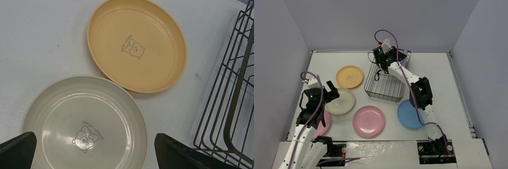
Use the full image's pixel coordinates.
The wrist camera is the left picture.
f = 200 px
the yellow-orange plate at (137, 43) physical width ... 20 cm
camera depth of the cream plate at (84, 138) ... 33 cm
